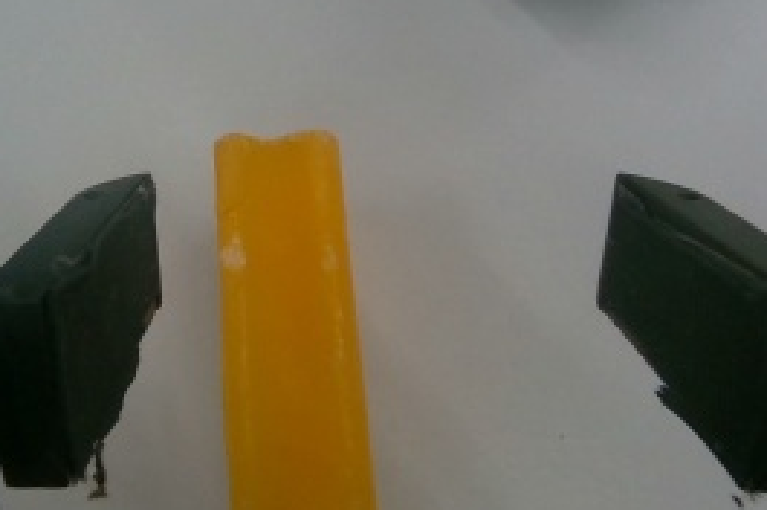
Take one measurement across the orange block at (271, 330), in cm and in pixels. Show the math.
Physical size ≈ 2.8 cm
Opposite edges: (221, 335), (357, 324)
Size in the image = √((357 − 221)² + (335 − 324)²) = 136 px
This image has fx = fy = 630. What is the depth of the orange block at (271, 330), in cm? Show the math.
Distance = focal length × physical size / size in the image = 630 × 2.8 / 136 = 13.0 cm
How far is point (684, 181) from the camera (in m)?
0.21
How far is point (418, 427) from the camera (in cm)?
18.4
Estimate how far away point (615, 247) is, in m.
0.09
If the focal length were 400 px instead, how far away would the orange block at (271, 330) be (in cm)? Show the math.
Distance = focal length × physical size / size in the image = 400 × 2.8 / 136 = 8.2 cm
